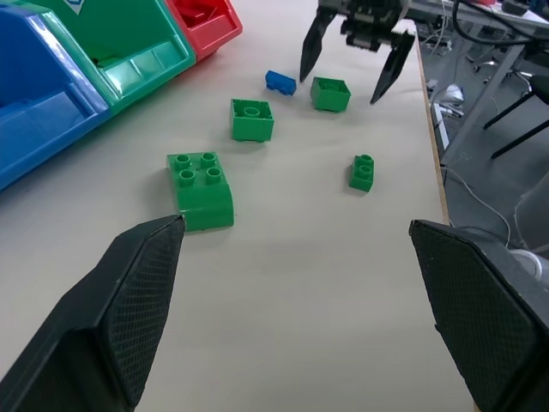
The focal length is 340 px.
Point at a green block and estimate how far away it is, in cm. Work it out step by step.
Location: (201, 186)
Edge pixels: (175, 196), (227, 183)
Apparent span = sqrt((227 - 175)^2 + (196 - 183)^2) = 54 px
Actual span: about 2.9 cm
Depth = focal length * actual span / apparent span = 340 * 2.9 / 54 = 18.3 cm
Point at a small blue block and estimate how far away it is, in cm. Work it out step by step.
Location: (279, 81)
Edge pixels: (265, 78), (295, 89)
Apparent span = sqrt((295 - 265)^2 + (89 - 78)^2) = 32 px
Actual span: about 3.0 cm
Depth = focal length * actual span / apparent span = 340 * 3.0 / 32 = 31.9 cm
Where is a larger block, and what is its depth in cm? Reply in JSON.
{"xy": [50, 105], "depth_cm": 17.0}
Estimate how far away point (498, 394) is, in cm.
6.4
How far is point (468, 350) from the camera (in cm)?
7.2
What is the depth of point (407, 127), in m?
0.310
